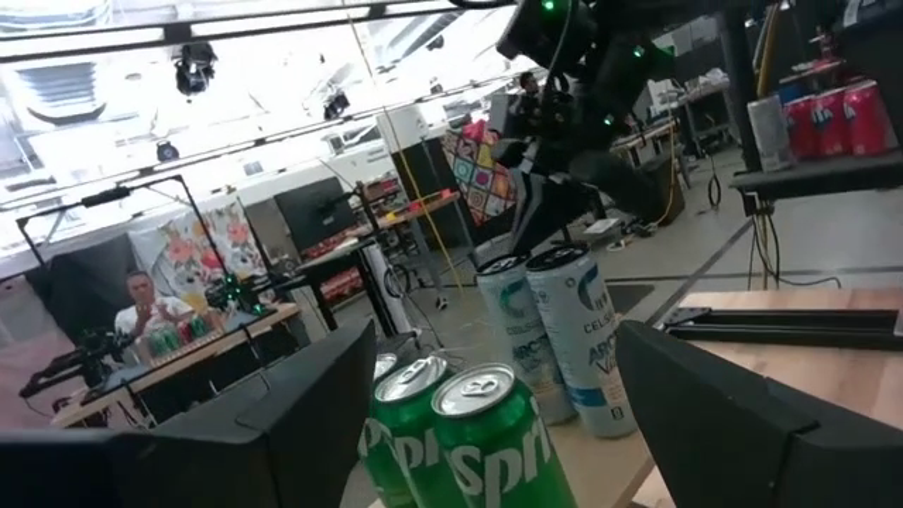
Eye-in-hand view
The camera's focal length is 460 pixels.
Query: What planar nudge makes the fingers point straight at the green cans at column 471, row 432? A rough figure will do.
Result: You'd go 0 inches left and 5 inches down.
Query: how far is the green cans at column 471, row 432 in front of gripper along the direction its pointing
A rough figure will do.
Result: The green cans at column 471, row 432 is 4 inches ahead.
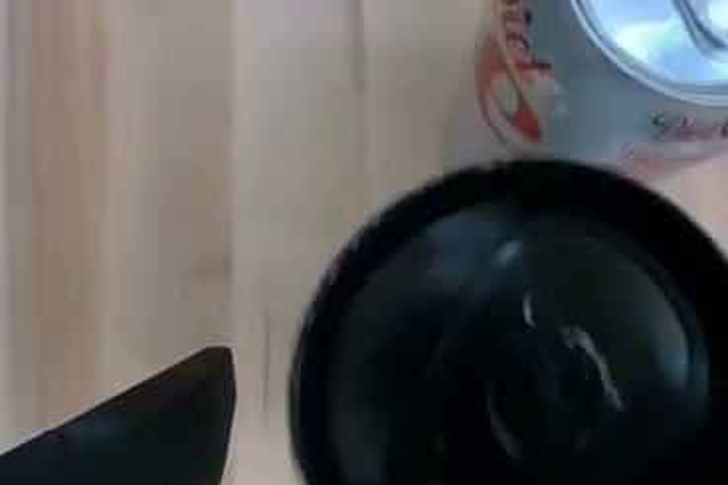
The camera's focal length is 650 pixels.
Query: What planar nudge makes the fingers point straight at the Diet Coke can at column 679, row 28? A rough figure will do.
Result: You'd go 1 inch right and 2 inches up.
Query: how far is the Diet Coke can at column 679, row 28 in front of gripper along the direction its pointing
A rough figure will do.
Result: The Diet Coke can at column 679, row 28 is 1 inch ahead.
